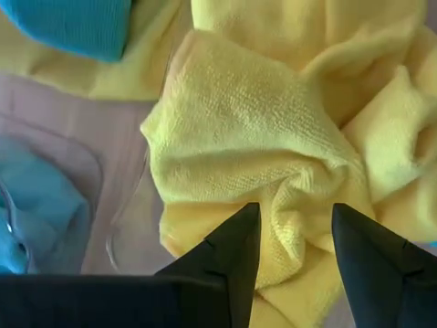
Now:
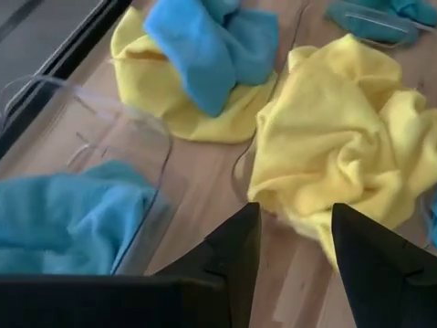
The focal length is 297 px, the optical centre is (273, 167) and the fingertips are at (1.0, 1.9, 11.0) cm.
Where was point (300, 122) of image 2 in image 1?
[206, 153]
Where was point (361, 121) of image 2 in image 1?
[313, 150]
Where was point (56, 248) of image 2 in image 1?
out of view
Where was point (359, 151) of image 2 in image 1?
[308, 192]
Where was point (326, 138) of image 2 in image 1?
[254, 171]
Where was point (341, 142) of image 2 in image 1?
[281, 176]
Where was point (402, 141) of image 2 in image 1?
[384, 182]
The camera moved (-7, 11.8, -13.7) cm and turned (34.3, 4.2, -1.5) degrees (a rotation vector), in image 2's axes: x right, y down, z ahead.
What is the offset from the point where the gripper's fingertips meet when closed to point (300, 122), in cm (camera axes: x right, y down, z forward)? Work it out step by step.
Same point in image 1: (206, 153)
Lens distortion: small
Without the rotation = (206, 153) rotated by (-34.3, -4.2, 1.5) degrees = (166, 349)
Disparity in y = 349 - 122 = 227 px
Pixels from centre = 349 - 167 = 182 px
Depth = (focal length · move down - pixels from centre · move ahead) / disparity = (297 · 11.8 - 182 · (-13.7)) / 227 = (3504.6 - (-2493.4)) / 227 = 5998 / 227 = 26.4 cm
Right of the camera = (x - centre x) · depth / focal length = (300 - 273) · 26.4 / 297 = 2.4 cm
Down from the camera = (y - centre y) · depth / focal length = (122 - 167) · 26.4 / 297 = -4.0 cm
From the fingertips = (right, down, depth) - fingertips = (2.4, -4.0, 26.4) - (1.0, 1.9, 11.0) = (1.4, -5.9, 15.4) cm
Would closing now pinch that exact spot? no
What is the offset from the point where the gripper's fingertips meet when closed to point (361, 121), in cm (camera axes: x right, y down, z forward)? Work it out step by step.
Same point in image 1: (313, 150)
Lens distortion: small
Without the rotation = (313, 150) rotated by (-34.3, -4.2, 1.5) degrees = (293, 346)
Disparity in y = 346 - 121 = 225 px
Pixels from centre = 346 - 167 = 179 px
Depth = (focal length · move down - pixels from centre · move ahead) / disparity = (297 · 11.8 - 179 · (-13.7)) / 225 = (3504.6 - (-2452.3)) / 225 = 5956.9 / 225 = 26.5 cm
Right of the camera = (x - centre x) · depth / focal length = (361 - 273) · 26.5 / 297 = 7.9 cm
Down from the camera = (y - centre y) · depth / focal length = (121 - 167) · 26.5 / 297 = -4.1 cm
From the fingertips = (right, down, depth) - fingertips = (7.9, -4.1, 26.5) - (1.0, 1.9, 11.0) = (6.9, -6.0, 15.5) cm
Would closing now pinch that exact spot? no
